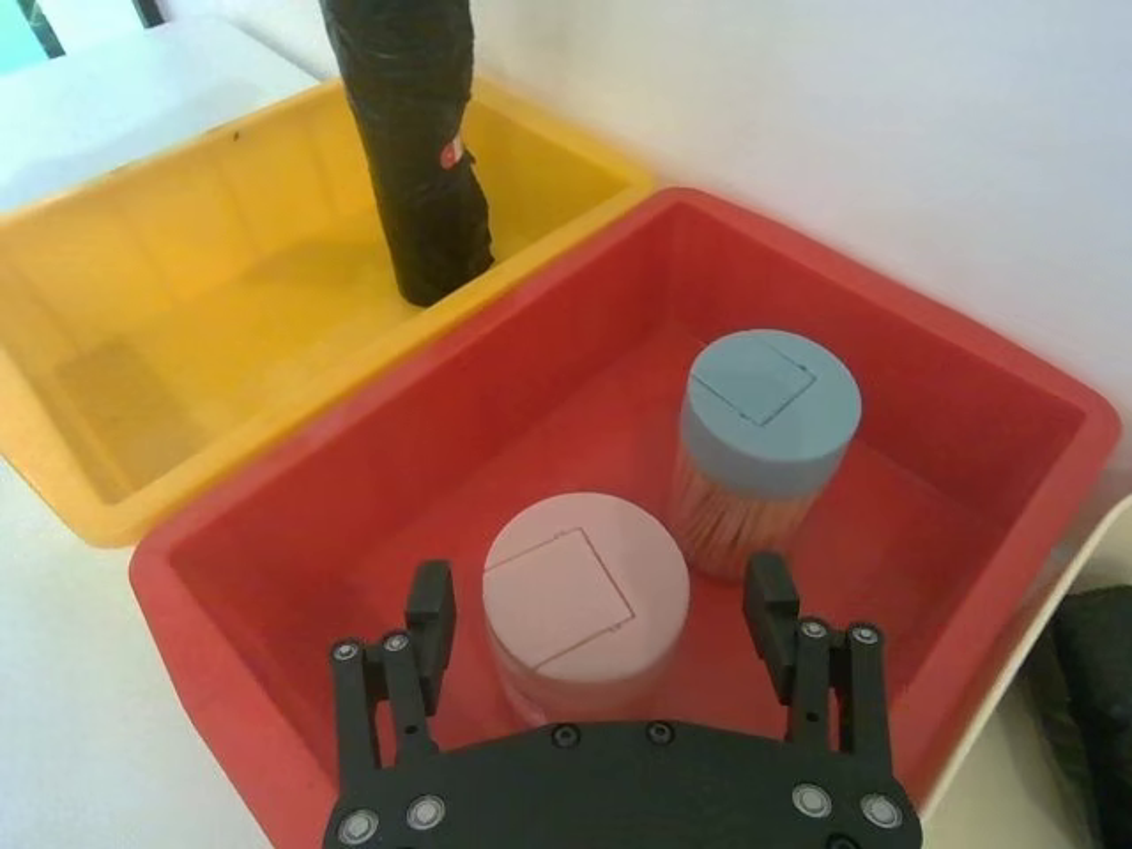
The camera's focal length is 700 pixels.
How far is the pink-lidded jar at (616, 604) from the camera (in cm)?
16.1
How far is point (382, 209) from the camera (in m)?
0.302
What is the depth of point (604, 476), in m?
0.276
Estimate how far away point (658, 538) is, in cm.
17.1
